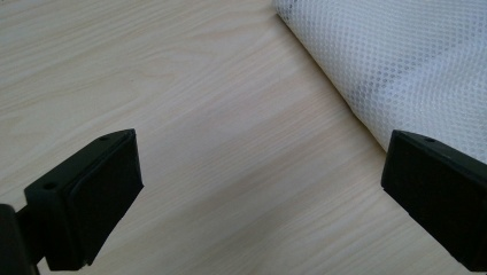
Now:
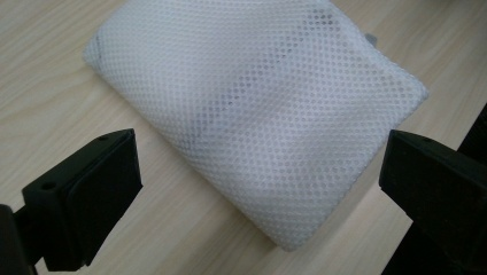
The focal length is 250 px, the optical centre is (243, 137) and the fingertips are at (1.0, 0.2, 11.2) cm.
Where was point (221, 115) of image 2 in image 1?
[406, 73]
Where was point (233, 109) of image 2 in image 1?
[421, 71]
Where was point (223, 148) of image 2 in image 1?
[396, 106]
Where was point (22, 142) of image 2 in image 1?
[208, 58]
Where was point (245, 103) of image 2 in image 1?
[433, 68]
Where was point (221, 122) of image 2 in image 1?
[401, 82]
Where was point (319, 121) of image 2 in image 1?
out of view
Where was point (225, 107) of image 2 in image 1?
[414, 67]
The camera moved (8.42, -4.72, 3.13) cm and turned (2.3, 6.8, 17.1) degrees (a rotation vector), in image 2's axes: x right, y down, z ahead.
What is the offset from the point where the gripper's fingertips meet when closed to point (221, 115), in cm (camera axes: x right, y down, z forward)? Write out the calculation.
In image 1: (406, 73)
Lens distortion: small
Without the rotation = (406, 73) rotated by (-2.3, -6.8, -17.1) degrees = (343, 50)
Parallax in x = 343 - 221 = 122 px
Pixels from centre = 343 - 243 = 100 px
Depth = (focal length * move right - pixels from centre * move ahead) / parallax = (250 * 8.42 - 100 * 3.13) / 122 = (2105 - 313) / 122 = 1792 / 122 = 14.7 cm
Right of the camera = (x - centre x) * depth / focal length = (221 - 243) * 14.7 / 250 = -1.3 cm
Down from the camera = (y - centre y) * depth / focal length = (115 - 137) * 14.7 / 250 = -1.3 cm
From the fingertips = (right, down, depth) - fingertips = (-1.3, -1.3, 14.7) - (1.0, 0.2, 11.2) = (-2.3, -1.5, 3.5) cm
Between the fingers? no
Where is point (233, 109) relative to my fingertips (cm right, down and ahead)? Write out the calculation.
In image 1: (421, 71)
Lens distortion: small
Without the rotation = (421, 71) rotated by (-2.3, -6.8, -17.1) degrees = (355, 44)
Parallax in x = 355 - 233 = 122 px
Pixels from centre = 355 - 243 = 112 px
Depth = (focal length * move right - pixels from centre * move ahead) / parallax = (250 * 8.42 - 112 * 3.13) / 122 = (2105 - 350.56) / 122 = 1754.44 / 122 = 14.4 cm
Right of the camera = (x - centre x) * depth / focal length = (233 - 243) * 14.4 / 250 = -0.6 cm
Down from the camera = (y - centre y) * depth / focal length = (109 - 137) * 14.4 / 250 = -1.6 cm
From the fingertips = (right, down, depth) - fingertips = (-0.6, -1.6, 14.4) - (1.0, 0.2, 11.2) = (-1.6, -1.8, 3.2) cm
Between the fingers? no
